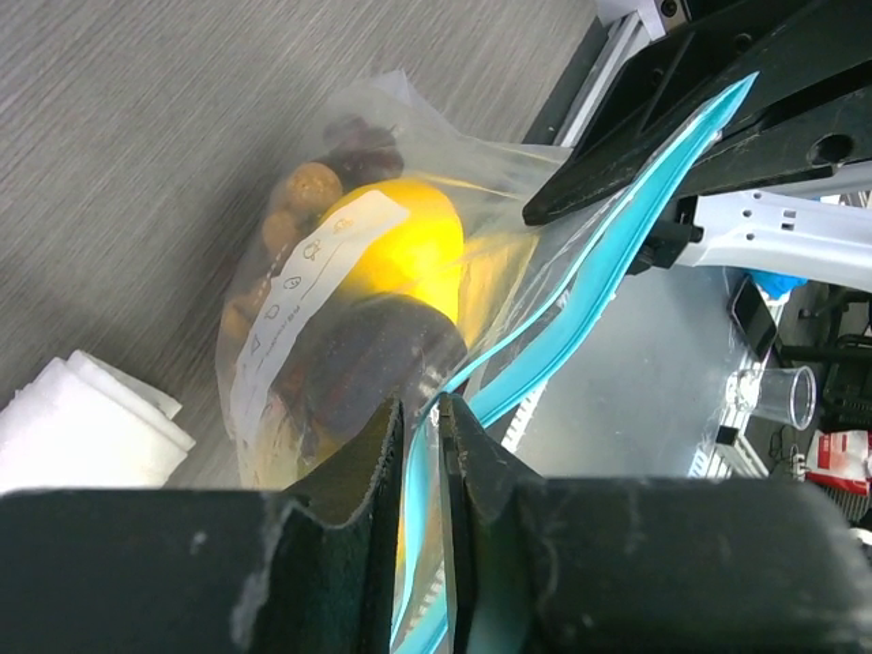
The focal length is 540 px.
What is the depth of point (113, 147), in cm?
30.6
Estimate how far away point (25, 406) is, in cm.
25.3
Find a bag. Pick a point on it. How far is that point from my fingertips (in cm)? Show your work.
Where the fingertips would meet: pixel (425, 395), depth ≈ 14.9 cm
Bag: pixel (839, 453), depth ≈ 345.8 cm
Ahead = object depth − fingertip depth = 345.8 − 14.9 = 330.9 cm
Right of the fingertips ≈ 263.7 cm
Down from the fingertips ≈ 78.7 cm
Total distance = √(ahead² + right² + down²) = √(330.9² + 263.7² + 78.7²) = 430.4 cm
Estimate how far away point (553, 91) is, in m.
0.56
